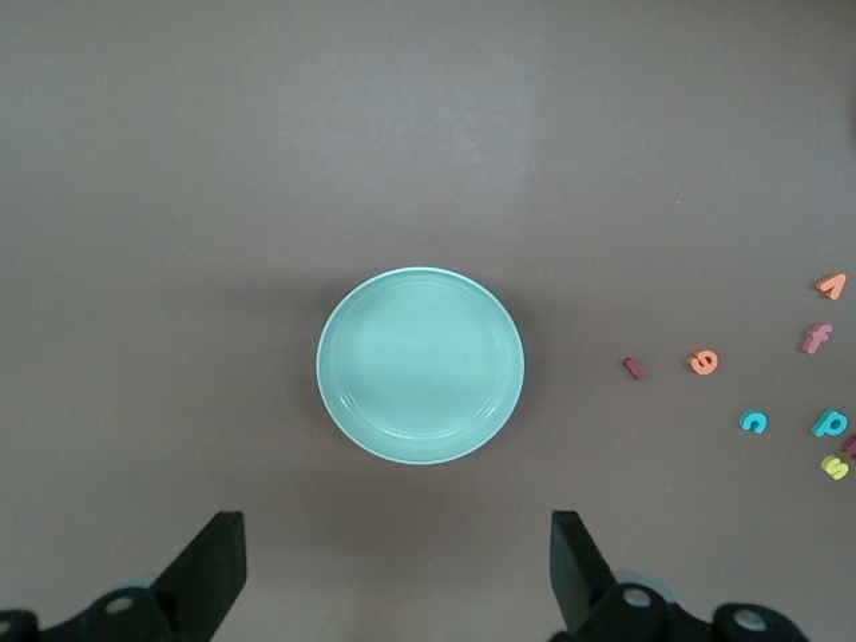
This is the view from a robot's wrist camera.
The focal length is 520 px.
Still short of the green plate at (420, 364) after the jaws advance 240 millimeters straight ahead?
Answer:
Yep.
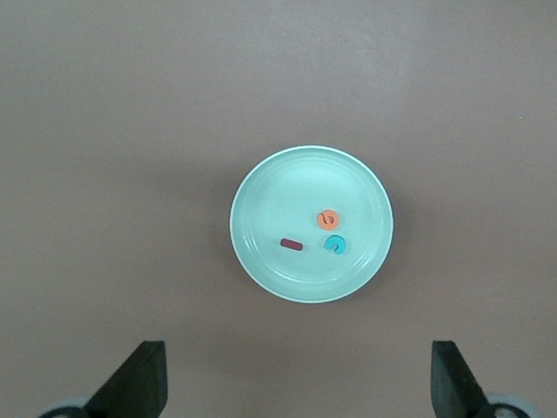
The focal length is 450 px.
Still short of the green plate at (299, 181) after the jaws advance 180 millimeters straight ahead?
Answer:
Yep.
